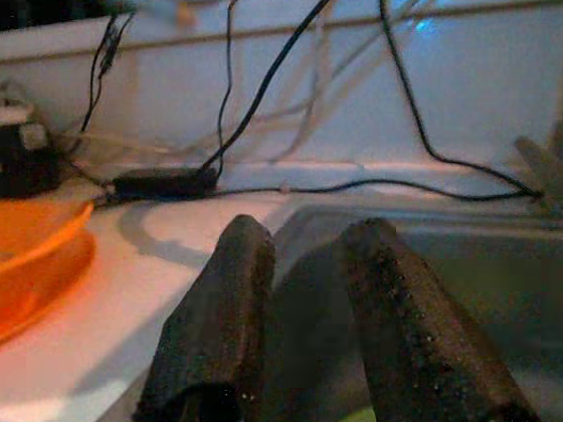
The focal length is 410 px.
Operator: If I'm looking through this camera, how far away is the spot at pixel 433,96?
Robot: 42.5 centimetres
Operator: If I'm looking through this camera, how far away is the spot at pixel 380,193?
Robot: 48.2 centimetres
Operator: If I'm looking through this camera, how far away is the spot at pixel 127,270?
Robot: 34.7 centimetres
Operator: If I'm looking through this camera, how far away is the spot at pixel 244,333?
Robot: 6.3 centimetres
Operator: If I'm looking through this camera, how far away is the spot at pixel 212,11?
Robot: 47.0 centimetres
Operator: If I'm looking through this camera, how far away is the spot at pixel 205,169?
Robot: 51.5 centimetres
